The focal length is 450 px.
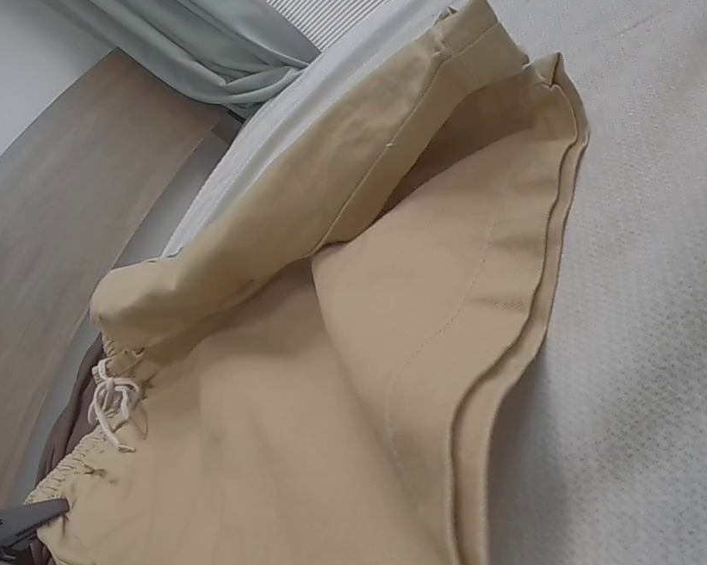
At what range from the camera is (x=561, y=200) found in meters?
0.124

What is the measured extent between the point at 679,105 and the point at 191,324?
258 millimetres

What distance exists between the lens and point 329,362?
167 mm

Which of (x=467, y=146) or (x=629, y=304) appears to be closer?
(x=629, y=304)

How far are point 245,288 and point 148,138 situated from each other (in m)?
1.195

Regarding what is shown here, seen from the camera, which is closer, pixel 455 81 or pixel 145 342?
pixel 455 81

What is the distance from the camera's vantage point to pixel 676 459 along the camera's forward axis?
0.059 m

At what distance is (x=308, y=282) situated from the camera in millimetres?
207

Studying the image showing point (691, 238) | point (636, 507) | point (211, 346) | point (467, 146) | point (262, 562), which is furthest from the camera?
point (211, 346)

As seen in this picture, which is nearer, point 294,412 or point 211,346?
point 294,412

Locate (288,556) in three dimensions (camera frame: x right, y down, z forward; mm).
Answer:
(-25, 85, 128)

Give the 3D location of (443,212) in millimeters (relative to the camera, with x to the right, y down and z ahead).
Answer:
(29, -24, 149)

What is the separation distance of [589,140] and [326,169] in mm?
95

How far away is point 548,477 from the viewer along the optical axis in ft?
0.253

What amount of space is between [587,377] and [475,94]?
4.40 inches

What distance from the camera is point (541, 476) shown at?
0.259 ft

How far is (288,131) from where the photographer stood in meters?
0.621

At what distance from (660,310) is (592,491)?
42mm

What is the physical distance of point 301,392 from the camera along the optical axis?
0.552 feet

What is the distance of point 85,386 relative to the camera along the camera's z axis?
53.1cm

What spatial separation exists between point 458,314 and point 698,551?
0.264 ft

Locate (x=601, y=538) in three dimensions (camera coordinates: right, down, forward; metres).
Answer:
(0.042, 0.045, 0.061)

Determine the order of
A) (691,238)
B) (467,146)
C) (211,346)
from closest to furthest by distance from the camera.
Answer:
1. (691,238)
2. (467,146)
3. (211,346)
